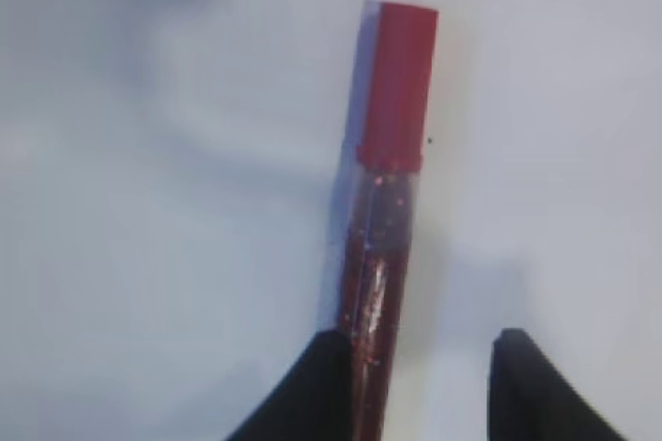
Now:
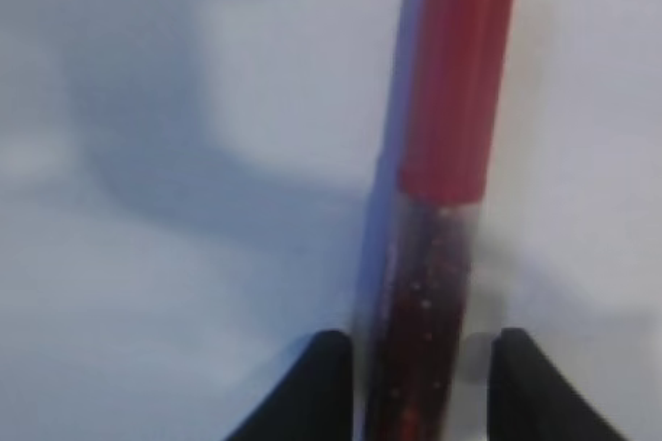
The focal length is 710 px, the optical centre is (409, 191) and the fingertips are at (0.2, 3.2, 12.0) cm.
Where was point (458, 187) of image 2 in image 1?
[402, 159]
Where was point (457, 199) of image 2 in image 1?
[401, 168]
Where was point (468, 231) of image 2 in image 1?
[408, 199]
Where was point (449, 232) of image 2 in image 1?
[396, 196]
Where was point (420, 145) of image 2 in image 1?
[373, 129]
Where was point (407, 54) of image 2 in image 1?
[364, 65]
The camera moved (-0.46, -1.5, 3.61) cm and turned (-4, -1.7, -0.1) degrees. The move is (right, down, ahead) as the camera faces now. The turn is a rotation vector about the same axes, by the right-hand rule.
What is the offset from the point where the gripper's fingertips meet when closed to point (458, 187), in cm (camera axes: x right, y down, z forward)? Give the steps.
In image 1: (402, 159)
Lens distortion: small
With the camera's turn undone = (402, 159) rotated by (4, 1.7, 0.1) degrees = (423, 109)
Shift in y = 109 - 187 = -78 px
Pixels from centre = 109 - 191 = -82 px
Depth = (focal length * move down - pixels from centre * move ahead) / shift = (710 * (-1.5) - (-82) * 3.61) / (-78) = (-1065 - (-296.02)) / (-78) = -768.98 / (-78) = 9.9 cm
Right of the camera = (x - centre x) * depth / focal length = (458 - 409) * 9.9 / 710 = 0.7 cm
Down from the camera = (y - centre y) * depth / focal length = (187 - 191) * 9.9 / 710 = -0.1 cm
Offset = (right, down, depth) - fingertips = (0.7, -0.1, 9.9) - (0.2, 3.2, 12.0) = (0.5, -3.3, -2.1) cm
Between the fingers? no
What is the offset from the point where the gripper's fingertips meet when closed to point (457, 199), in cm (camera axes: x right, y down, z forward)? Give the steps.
In image 1: (401, 168)
Lens distortion: small
With the camera's turn undone = (401, 168) rotated by (4, 1.7, 0.1) degrees = (422, 118)
Shift in y = 118 - 199 = -81 px
Pixels from centre = 118 - 191 = -73 px
Depth = (focal length * move down - pixels from centre * move ahead) / shift = (710 * (-1.5) - (-73) * 3.61) / (-81) = (-1065 - (-263.53)) / (-81) = -801.47 / (-81) = 9.9 cm
Right of the camera = (x - centre x) * depth / focal length = (457 - 409) * 9.9 / 710 = 0.7 cm
Down from the camera = (y - centre y) * depth / focal length = (199 - 191) * 9.9 / 710 = 0.1 cm
Offset = (right, down, depth) - fingertips = (0.7, 0.1, 9.9) - (0.2, 3.2, 12.0) = (0.5, -3.1, -2.1) cm
Between the fingers? no
